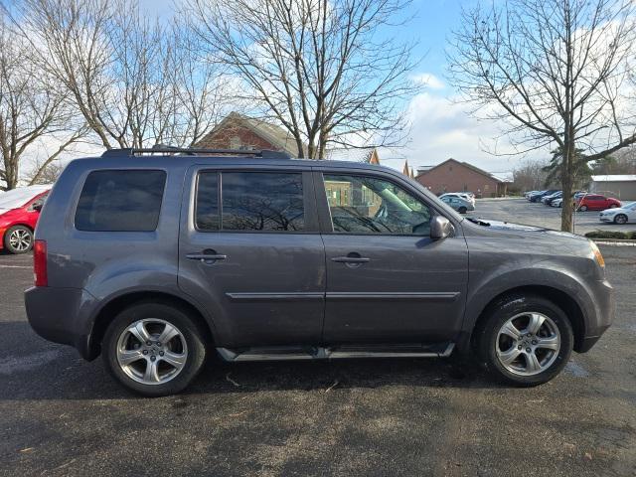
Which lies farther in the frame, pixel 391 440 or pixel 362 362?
pixel 362 362

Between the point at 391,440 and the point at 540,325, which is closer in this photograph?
the point at 391,440

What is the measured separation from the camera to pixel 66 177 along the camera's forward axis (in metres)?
3.41

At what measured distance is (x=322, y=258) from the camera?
10.9 ft

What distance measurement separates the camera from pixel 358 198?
3.57 meters

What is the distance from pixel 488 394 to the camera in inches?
137

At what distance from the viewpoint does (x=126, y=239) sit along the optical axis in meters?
3.28

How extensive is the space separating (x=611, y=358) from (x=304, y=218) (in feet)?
10.8

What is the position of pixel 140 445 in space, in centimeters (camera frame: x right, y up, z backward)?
(-112, -131, -277)

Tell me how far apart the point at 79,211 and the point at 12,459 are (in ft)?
5.56

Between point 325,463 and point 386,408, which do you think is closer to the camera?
point 325,463

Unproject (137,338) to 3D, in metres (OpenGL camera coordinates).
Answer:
(-1.38, -0.77, -3.37)

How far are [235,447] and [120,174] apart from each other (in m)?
2.19

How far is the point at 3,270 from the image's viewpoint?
8648 mm

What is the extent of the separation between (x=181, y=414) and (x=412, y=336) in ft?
6.07

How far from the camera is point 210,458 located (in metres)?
2.64

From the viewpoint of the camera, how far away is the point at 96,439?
284cm

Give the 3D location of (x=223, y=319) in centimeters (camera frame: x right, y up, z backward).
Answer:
(-73, -62, -336)

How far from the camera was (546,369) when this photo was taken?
11.6ft

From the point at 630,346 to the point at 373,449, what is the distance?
3.40 meters

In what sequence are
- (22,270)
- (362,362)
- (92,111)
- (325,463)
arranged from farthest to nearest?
(92,111) > (22,270) > (362,362) > (325,463)

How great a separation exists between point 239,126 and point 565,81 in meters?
11.2

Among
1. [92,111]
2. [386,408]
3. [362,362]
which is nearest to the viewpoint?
[386,408]
